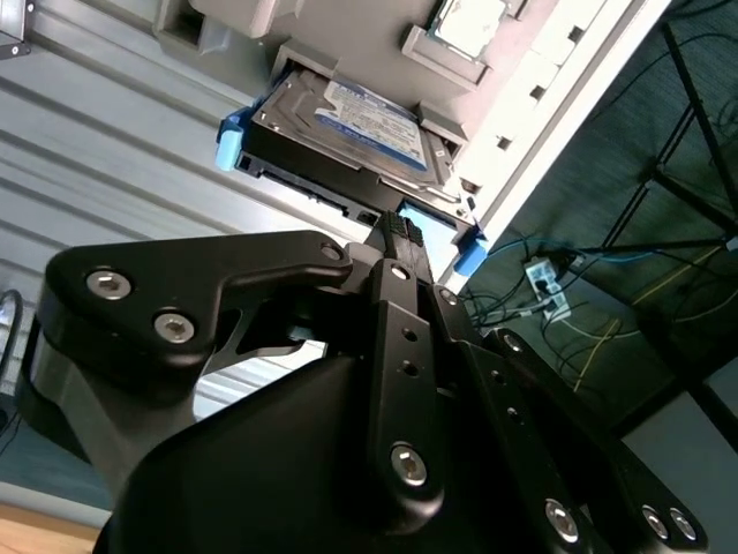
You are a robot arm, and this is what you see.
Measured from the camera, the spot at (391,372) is 8.2 cm away.
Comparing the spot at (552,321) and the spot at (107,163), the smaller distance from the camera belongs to the spot at (107,163).
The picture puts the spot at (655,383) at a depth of 154.8 cm.
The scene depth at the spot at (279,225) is 37.1 cm.
